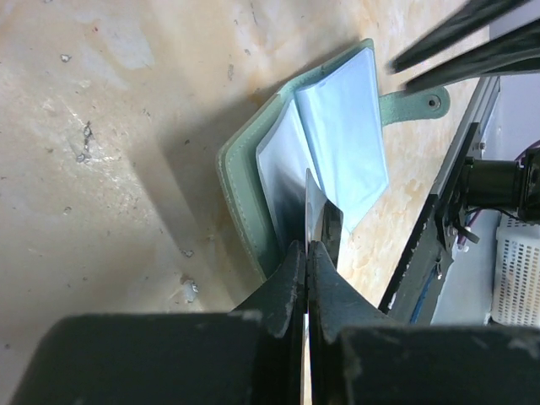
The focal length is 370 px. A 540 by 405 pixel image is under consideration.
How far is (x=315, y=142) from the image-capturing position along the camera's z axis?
0.177m

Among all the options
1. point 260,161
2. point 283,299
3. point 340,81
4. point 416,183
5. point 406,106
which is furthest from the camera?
point 416,183

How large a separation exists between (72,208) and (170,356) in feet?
0.291

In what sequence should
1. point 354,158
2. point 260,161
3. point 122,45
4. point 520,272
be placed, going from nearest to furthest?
point 122,45
point 260,161
point 354,158
point 520,272

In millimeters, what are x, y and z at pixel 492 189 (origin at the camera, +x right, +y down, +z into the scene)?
(262, -15, 404)

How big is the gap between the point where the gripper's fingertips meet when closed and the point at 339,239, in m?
0.057

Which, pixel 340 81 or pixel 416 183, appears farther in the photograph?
pixel 416 183

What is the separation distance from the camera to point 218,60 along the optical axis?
13.9cm

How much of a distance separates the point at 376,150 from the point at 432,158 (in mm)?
169

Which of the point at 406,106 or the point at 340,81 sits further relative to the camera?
the point at 406,106

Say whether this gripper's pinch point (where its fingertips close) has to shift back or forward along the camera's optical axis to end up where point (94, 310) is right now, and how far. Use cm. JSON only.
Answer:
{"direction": "back", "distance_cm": 3.4}

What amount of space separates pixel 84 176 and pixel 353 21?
0.579ft

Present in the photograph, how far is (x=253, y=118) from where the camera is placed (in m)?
0.140

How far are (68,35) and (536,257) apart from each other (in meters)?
0.838

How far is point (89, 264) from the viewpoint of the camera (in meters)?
0.112

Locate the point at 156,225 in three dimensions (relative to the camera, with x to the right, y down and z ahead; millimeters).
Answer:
(-38, 8, 127)

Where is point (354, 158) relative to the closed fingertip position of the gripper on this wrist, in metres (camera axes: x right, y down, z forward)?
(0.034, -0.045, 0.059)

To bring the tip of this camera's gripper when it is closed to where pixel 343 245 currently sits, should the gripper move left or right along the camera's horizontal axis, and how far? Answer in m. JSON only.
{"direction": "right", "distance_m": 0.032}

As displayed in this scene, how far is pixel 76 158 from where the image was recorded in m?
0.106

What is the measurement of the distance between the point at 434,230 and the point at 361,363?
39.7 cm

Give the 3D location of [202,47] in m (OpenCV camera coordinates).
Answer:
(-0.024, -0.055, 0.133)

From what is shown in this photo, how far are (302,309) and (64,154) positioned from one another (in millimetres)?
76

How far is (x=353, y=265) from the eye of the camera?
24.5 centimetres

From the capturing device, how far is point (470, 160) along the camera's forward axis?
0.429 metres

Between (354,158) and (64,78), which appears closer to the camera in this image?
(64,78)

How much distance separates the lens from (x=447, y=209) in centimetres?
39.3

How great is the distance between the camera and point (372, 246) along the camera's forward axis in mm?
267
